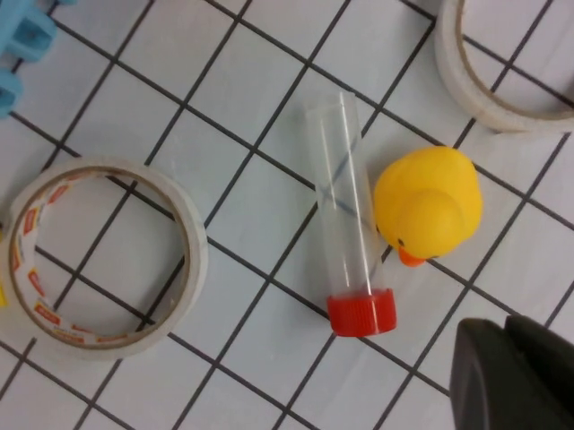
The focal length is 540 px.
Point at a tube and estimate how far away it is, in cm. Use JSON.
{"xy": [345, 225], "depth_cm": 23.7}
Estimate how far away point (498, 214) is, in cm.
25.1
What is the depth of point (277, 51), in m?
0.259
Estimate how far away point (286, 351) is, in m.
0.253
